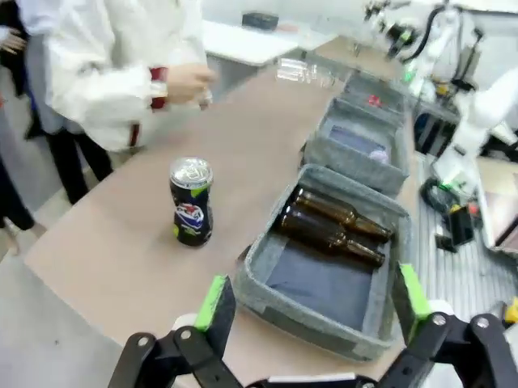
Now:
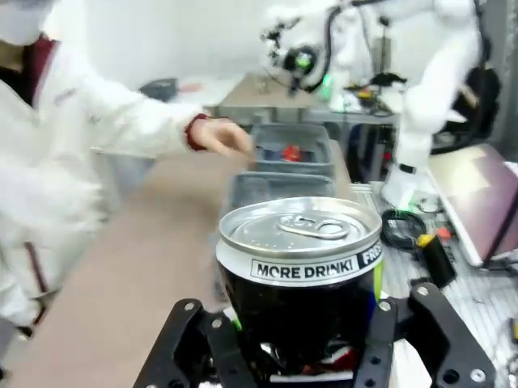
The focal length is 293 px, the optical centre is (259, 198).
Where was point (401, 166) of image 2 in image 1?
[455, 146]
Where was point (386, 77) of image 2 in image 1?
[464, 84]
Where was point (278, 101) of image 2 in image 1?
[366, 66]
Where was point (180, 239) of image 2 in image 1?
[278, 127]
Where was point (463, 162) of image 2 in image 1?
[506, 172]
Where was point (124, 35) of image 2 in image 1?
out of view
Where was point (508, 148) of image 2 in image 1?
out of view
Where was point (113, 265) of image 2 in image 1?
[220, 127]
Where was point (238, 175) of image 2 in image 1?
[334, 97]
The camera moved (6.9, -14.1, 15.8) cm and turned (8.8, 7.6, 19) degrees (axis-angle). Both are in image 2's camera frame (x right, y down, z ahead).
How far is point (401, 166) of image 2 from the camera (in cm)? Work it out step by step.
Same point in image 1: (455, 146)
Lens distortion: too large to triangulate
Depth by eye ≈ 83.2 cm
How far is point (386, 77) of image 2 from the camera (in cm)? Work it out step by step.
Same point in image 1: (464, 84)
Lens distortion: too large to triangulate
Depth by eye ≈ 219.7 cm
